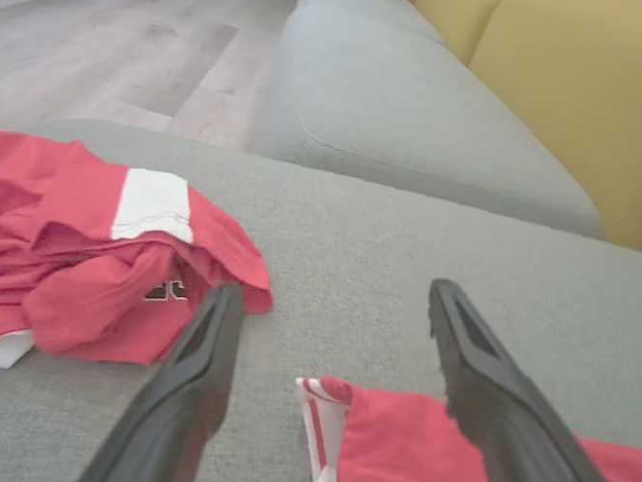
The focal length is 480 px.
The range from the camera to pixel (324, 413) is 247 mm.
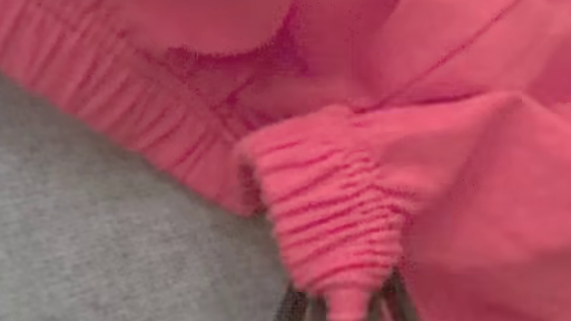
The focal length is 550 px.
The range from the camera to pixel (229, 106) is 113 mm.
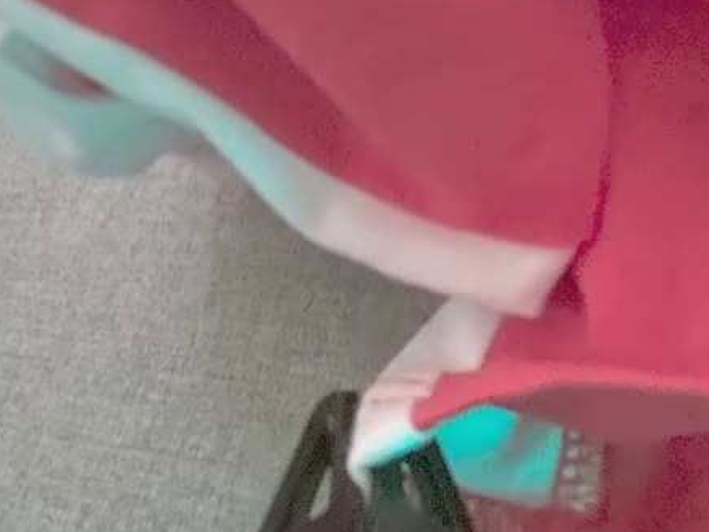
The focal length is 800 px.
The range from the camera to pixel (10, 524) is 132 mm.
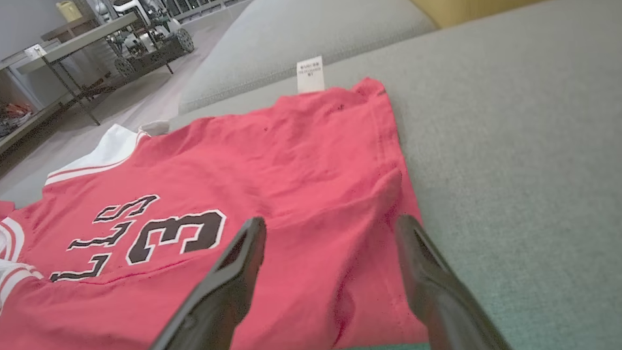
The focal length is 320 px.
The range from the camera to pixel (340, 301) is 148 mm.
